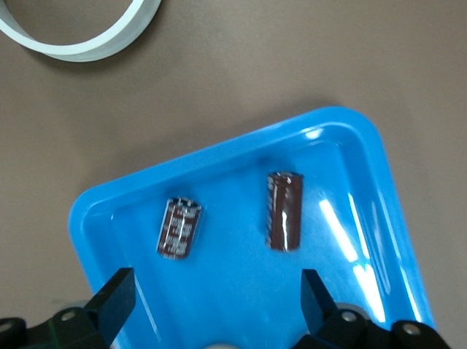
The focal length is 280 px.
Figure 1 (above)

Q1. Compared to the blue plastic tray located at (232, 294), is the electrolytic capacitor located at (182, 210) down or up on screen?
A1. up

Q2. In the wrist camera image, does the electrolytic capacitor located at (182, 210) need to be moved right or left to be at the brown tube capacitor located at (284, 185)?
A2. right

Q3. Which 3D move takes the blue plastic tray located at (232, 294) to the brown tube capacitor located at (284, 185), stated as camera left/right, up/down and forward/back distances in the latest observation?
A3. 42 millimeters to the right, then 105 millimeters up, then 46 millimeters back

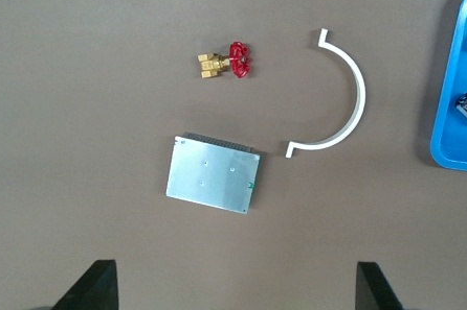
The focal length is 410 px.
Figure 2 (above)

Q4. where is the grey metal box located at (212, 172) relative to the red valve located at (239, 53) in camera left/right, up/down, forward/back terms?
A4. 42 millimeters to the left, then 173 millimeters down, then 41 millimeters forward

